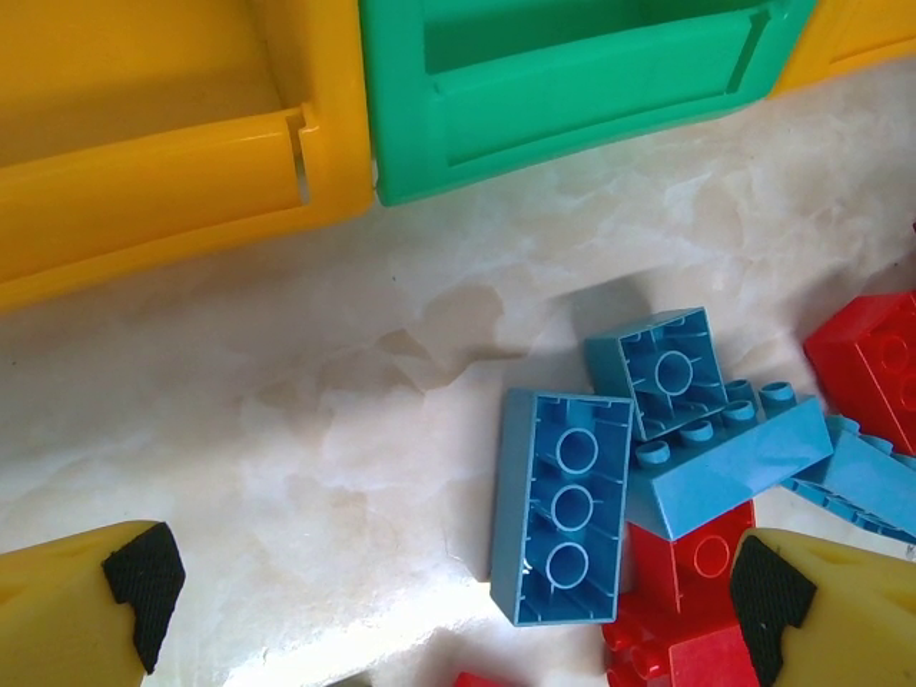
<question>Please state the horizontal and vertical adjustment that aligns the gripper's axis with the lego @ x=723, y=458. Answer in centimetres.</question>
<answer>right by 7.7 cm and down by 2.7 cm</answer>
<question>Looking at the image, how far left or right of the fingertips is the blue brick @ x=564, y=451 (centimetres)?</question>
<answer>right by 3.2 cm</answer>
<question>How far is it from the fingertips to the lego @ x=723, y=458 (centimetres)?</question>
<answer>roughly 10.2 cm</answer>
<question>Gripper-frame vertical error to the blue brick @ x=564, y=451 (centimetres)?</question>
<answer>down by 2.7 cm</answer>
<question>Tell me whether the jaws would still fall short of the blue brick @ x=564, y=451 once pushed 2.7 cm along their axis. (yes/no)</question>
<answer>yes</answer>
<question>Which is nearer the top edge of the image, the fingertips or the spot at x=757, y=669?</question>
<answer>the fingertips</answer>
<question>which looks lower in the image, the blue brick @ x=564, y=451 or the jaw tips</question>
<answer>the jaw tips</answer>
